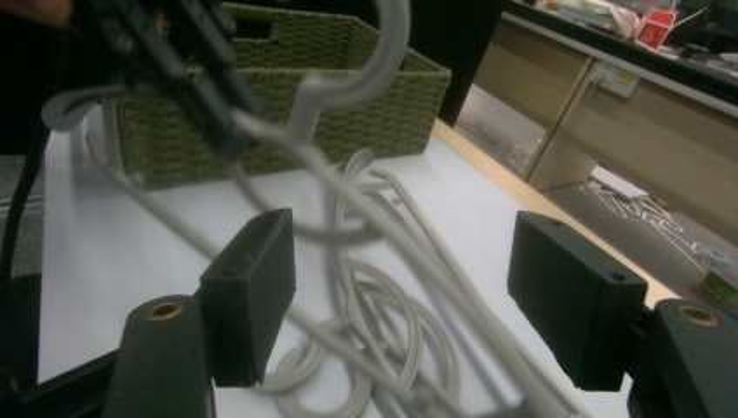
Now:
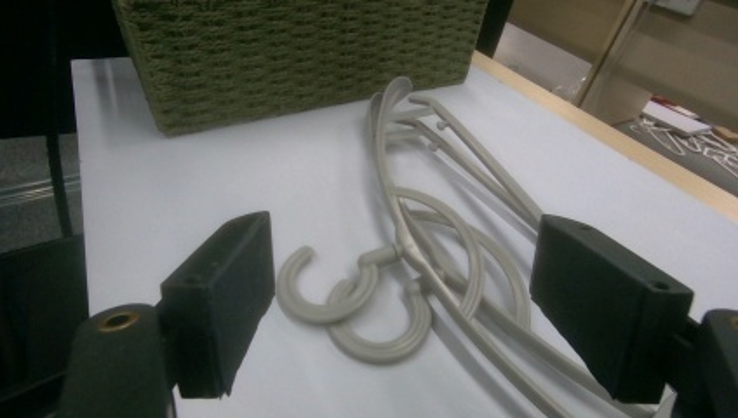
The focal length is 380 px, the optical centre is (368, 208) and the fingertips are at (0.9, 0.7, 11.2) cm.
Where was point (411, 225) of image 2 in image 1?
[360, 295]
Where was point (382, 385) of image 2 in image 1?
out of view
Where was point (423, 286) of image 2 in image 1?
[366, 357]
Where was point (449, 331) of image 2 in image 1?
[387, 404]
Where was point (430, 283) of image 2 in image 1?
[372, 356]
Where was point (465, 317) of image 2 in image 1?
[402, 389]
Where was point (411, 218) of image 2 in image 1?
[361, 289]
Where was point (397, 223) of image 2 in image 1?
[348, 294]
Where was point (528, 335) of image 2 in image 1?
[455, 409]
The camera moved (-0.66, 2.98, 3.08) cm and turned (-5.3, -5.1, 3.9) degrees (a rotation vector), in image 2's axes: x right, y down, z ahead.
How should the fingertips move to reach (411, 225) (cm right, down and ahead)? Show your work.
Match in image 1: (360, 295)
Lens distortion: small
Corrected for the turn = (360, 295) rotated by (5.3, 5.1, -3.9) degrees = (398, 258)
Parallax in y = 258 - 225 = 33 px
Pixels from centre = 258 - 208 = 50 px
Depth = (focal length · move down - pixels from centre · move ahead) / parallax = (380 · 2.98 - 50 · 3.08) / 33 = (1132.4 - 154) / 33 = 978.4 / 33 = 29.6 cm
Right of the camera = (x - centre x) · depth / focal length = (411 - 368) · 29.6 / 380 = 3.3 cm
Down from the camera = (y - centre y) · depth / focal length = (225 - 208) · 29.6 / 380 = 1.3 cm
Offset = (right, down, depth) - fingertips = (3.3, 1.3, 29.6) - (0.9, 0.7, 11.2) = (2.4, 0.6, 18.4) cm
Between the fingers? no
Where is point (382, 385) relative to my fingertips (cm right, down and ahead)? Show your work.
Match in image 1: out of view, so can't triangulate
Depth by eye ≈ 20.6 cm
Right of the camera = (x - centre x) · depth / focal length = (382 - 368) · 20.6 / 380 = 0.8 cm
Down from the camera = (y - centre y) · depth / focal length = (385 - 208) · 20.6 / 380 = 9.6 cm
Offset = (right, down, depth) - fingertips = (0.8, 9.6, 20.6) - (0.9, 0.7, 11.2) = (-0.1, 8.9, 9.4) cm
Between the fingers? no
